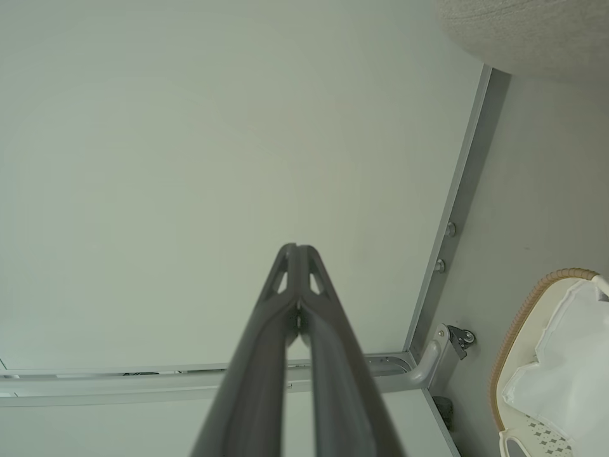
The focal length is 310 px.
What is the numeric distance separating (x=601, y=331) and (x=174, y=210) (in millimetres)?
705

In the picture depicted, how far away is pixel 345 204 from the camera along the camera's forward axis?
2.228 ft

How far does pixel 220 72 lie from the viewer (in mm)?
530

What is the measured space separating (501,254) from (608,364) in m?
0.287

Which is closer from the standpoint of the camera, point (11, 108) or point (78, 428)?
point (11, 108)

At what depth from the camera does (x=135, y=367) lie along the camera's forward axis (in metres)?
0.837

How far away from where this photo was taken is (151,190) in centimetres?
60.7

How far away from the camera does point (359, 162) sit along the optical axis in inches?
25.06

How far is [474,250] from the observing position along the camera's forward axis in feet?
2.397

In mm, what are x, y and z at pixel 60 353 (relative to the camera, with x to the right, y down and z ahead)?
(-650, 336, 779)

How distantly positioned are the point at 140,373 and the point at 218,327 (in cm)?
28.6

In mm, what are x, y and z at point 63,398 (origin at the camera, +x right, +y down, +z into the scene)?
(-607, 431, 732)

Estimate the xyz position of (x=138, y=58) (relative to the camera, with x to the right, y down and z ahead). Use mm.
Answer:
(-279, -286, 500)

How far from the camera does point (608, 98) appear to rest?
0.433 metres

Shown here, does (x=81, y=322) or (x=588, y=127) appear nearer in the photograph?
(x=588, y=127)

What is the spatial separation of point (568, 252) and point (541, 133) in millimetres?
208

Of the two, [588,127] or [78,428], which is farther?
[78,428]

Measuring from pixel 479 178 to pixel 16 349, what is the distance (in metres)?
1.228

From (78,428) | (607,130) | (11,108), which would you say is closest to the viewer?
(607,130)

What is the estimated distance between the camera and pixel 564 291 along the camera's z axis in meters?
0.379

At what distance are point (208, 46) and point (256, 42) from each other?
0.268 ft

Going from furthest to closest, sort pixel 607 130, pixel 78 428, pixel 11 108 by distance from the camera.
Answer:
1. pixel 78 428
2. pixel 11 108
3. pixel 607 130

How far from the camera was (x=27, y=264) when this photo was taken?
641mm
